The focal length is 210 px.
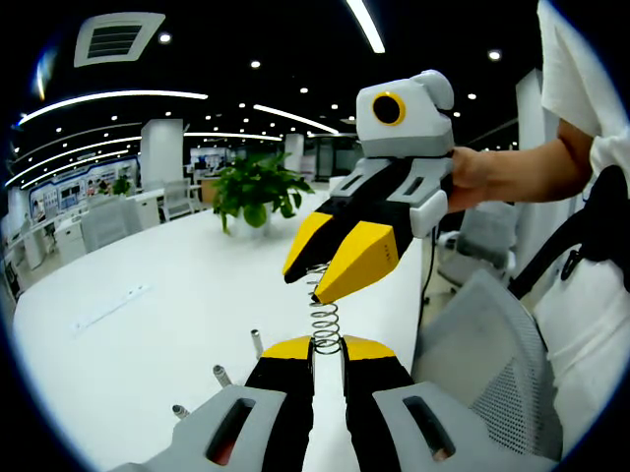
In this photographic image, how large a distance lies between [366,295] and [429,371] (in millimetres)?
227

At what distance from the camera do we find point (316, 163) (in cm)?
555.6

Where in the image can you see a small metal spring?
[324,325]

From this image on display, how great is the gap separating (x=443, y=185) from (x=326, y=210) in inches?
3.27

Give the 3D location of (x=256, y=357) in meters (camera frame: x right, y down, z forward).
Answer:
(-0.101, 0.177, 0.270)

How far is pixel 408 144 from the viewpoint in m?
0.137

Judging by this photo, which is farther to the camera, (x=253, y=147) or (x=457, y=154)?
(x=253, y=147)

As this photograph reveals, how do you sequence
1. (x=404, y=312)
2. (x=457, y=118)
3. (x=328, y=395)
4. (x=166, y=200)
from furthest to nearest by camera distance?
(x=457, y=118) → (x=166, y=200) → (x=404, y=312) → (x=328, y=395)

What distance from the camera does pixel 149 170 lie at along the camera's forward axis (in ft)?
11.293

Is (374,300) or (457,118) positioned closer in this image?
(374,300)

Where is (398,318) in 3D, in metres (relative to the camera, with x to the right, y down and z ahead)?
(0.146, 0.150, 0.367)

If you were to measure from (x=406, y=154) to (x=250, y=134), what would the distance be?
21.608 ft

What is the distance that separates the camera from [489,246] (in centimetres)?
129.1

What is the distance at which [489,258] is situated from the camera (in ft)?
4.252

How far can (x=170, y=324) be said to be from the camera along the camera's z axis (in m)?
0.296

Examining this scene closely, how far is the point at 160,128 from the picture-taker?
339.7 cm

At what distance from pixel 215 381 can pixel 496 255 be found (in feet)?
6.074

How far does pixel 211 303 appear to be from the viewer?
37.8 cm
